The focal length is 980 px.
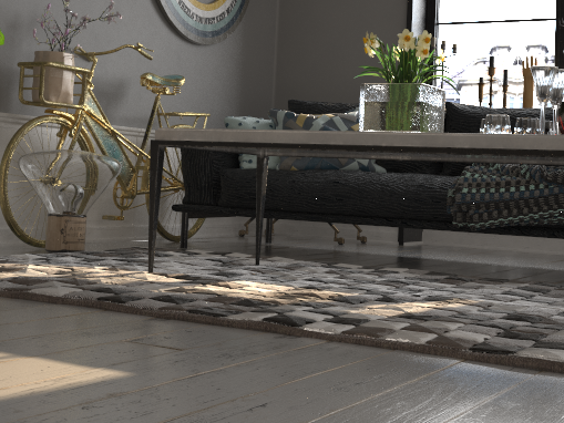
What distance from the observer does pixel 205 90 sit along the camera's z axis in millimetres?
5774

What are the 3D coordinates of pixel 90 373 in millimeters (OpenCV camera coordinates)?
(-329, 277, 1718)

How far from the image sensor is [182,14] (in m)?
5.46

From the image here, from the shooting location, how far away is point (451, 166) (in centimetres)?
468

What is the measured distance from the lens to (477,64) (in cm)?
3767

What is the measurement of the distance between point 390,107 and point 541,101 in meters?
0.48

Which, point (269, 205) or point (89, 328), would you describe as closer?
point (89, 328)

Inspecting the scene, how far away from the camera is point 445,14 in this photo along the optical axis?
3828 centimetres

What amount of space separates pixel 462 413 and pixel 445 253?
3.94 metres

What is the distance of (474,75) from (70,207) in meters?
35.0

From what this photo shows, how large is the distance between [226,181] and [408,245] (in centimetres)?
177

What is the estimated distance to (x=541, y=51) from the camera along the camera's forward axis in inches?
1434

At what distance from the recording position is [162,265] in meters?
3.65

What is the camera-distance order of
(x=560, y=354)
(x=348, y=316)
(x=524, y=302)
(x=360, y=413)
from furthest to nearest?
(x=524, y=302)
(x=348, y=316)
(x=560, y=354)
(x=360, y=413)

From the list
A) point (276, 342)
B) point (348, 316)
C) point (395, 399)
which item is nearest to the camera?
point (395, 399)

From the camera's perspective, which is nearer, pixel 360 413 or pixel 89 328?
pixel 360 413

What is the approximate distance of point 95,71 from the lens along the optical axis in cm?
491

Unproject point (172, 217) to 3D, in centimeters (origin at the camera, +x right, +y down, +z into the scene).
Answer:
(-62, 3, 556)

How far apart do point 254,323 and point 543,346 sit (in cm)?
65

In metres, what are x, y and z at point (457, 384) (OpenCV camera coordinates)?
(0.31, 0.31, 1.79)

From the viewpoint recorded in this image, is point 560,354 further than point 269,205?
No

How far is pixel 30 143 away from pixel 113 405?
10.6 feet

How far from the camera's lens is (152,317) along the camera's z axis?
2.44 metres
